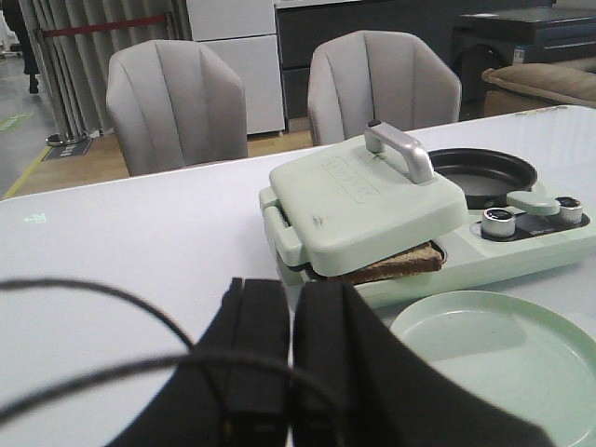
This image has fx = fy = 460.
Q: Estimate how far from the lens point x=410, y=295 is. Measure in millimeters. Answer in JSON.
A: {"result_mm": 461}
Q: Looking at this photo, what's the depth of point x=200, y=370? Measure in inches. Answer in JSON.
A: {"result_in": 3.1}
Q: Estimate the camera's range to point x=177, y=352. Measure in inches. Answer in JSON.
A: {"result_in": 17.6}
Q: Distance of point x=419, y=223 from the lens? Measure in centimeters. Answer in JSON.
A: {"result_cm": 43.2}
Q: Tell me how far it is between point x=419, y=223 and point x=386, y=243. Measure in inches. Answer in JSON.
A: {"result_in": 1.5}
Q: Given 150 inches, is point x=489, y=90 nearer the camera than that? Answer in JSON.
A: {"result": true}
